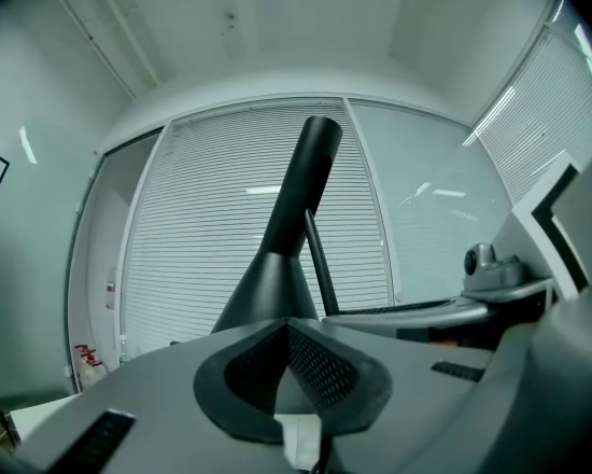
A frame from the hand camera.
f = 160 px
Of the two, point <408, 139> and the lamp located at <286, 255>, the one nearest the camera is the lamp located at <286, 255>.
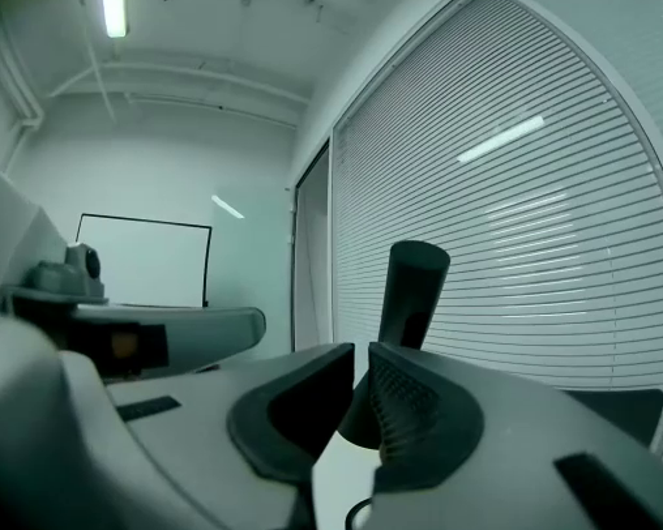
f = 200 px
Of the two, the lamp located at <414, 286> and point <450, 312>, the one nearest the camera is the lamp located at <414, 286>.
